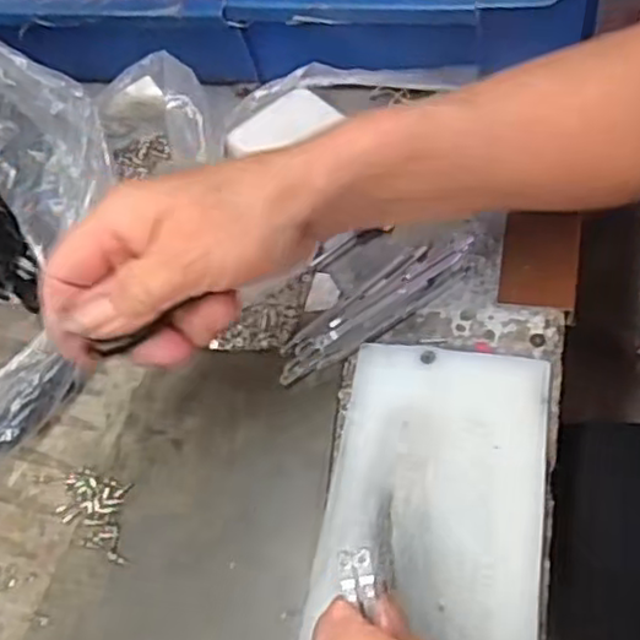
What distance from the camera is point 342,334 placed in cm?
39.6

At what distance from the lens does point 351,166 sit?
0.30 metres

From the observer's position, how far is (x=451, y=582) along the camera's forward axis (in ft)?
1.06

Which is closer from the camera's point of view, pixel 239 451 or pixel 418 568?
pixel 418 568

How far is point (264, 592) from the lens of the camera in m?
0.35

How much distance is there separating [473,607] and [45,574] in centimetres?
19.1

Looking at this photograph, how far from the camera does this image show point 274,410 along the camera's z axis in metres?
0.39

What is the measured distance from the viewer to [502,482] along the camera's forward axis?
34.0 cm

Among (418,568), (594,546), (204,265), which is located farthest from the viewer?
(594,546)

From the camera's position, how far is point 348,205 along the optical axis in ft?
1.02

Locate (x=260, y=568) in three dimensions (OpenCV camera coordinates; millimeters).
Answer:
(-24, 106, 352)

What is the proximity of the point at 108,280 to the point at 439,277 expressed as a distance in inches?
6.96

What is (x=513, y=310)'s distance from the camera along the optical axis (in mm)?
389

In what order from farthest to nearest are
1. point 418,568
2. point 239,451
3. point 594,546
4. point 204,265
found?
1. point 594,546
2. point 239,451
3. point 418,568
4. point 204,265

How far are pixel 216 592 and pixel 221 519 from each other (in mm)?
31

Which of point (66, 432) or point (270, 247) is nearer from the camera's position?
point (270, 247)

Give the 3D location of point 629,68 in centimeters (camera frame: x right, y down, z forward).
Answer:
(12.7, -10.3, 30.5)

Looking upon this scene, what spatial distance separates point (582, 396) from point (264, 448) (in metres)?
0.72

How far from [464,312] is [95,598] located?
213mm

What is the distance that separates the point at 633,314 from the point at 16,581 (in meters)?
0.89

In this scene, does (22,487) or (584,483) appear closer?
(22,487)

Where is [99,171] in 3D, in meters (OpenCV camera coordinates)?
(-0.116, -0.080, 0.426)

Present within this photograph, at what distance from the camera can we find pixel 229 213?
0.29 meters
